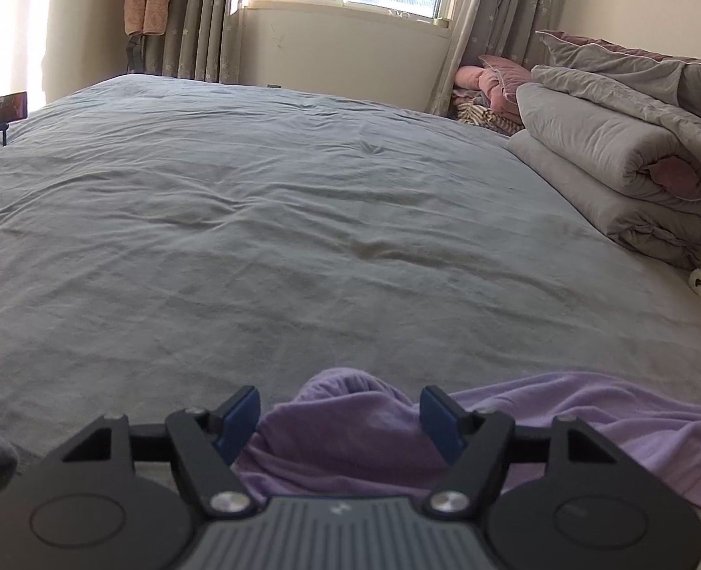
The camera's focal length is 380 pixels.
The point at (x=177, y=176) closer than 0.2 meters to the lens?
no
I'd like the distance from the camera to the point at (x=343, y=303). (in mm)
~276 millimeters
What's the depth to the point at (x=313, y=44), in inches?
~77.1 inches
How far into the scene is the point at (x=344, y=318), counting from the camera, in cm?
~26.2 centimeters
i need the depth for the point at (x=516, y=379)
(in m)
~0.239 meters
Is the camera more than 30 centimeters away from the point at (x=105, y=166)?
yes
